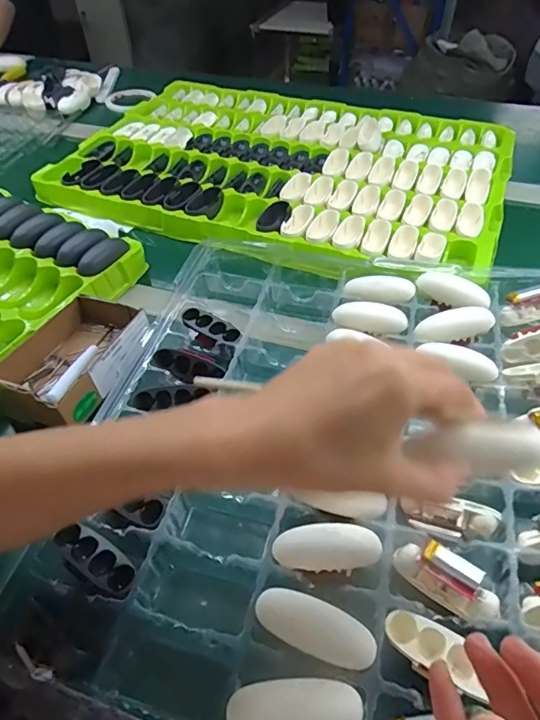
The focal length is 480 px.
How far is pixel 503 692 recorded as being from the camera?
0.193 m

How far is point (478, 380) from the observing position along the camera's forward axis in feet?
1.244

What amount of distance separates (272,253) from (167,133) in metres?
0.359

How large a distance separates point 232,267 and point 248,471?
0.363m

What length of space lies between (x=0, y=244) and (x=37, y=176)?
167 millimetres

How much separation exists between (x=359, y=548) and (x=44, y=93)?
3.017ft

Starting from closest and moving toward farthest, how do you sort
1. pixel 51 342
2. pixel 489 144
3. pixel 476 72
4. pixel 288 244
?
pixel 51 342 < pixel 288 244 < pixel 489 144 < pixel 476 72

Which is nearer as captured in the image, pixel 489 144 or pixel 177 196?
pixel 177 196

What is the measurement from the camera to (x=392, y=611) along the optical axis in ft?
0.903

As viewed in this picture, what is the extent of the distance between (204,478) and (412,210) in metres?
0.499

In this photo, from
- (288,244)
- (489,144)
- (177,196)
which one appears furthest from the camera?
(489,144)

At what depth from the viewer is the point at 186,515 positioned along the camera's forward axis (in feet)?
1.107

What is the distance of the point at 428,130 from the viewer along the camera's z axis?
74.5cm

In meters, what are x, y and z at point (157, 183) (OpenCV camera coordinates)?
(-0.147, -0.232, 0.629)

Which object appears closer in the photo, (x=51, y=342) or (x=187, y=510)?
(x=187, y=510)

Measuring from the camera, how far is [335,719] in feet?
0.793

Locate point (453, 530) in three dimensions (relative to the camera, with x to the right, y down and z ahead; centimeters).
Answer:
(11.7, 10.9, 30.5)

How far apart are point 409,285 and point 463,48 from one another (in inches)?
71.13

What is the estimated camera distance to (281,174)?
0.650 metres

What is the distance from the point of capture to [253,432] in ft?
0.668

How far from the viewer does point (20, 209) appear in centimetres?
54.3

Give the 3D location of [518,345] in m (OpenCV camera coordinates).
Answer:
(0.209, -0.012, 0.403)

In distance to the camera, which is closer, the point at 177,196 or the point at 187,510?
the point at 187,510
